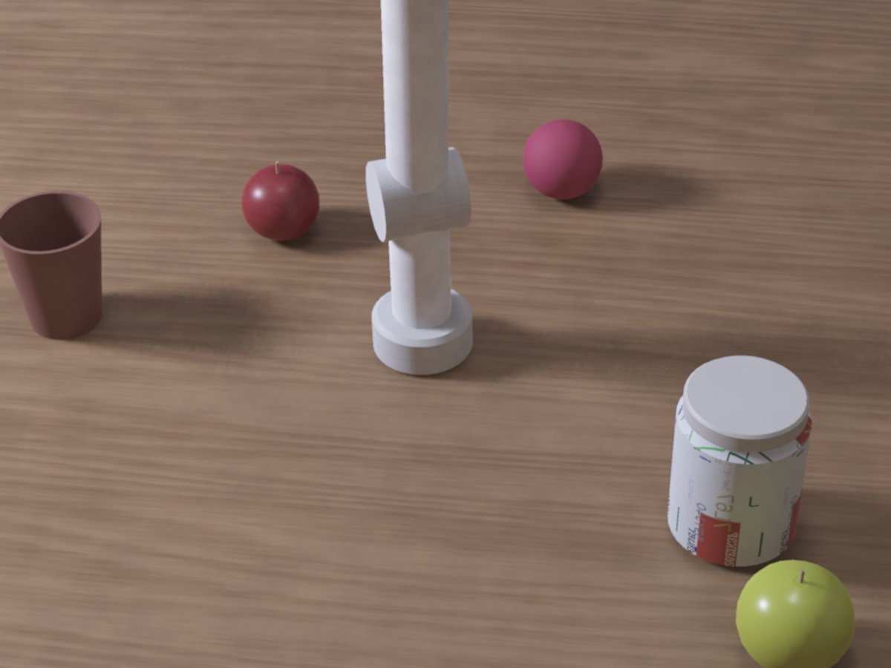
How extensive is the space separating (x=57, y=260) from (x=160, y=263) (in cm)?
14.3

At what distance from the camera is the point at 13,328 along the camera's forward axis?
1419 mm

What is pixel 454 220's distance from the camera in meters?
1.292

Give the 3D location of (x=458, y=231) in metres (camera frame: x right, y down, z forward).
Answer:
(0.011, -0.085, 1.506)

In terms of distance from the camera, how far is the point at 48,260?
4.414 ft

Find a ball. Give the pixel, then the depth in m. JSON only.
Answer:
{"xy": [562, 159], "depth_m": 1.491}

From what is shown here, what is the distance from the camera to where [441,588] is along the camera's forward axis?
120.5 centimetres

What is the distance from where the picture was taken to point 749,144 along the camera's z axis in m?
1.595

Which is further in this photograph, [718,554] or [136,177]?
[136,177]

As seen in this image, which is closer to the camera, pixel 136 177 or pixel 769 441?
pixel 769 441

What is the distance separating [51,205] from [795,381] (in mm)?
588

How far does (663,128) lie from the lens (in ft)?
5.305

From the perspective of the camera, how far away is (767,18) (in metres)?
1.758

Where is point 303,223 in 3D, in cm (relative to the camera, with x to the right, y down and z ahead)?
(-11.5, -8.9, 147.4)

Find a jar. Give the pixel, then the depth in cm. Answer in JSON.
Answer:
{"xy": [739, 460], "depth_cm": 114.8}

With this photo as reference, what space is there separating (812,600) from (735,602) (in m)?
0.093

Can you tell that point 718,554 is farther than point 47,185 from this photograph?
No

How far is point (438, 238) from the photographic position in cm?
130.8

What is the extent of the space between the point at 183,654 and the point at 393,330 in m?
0.308
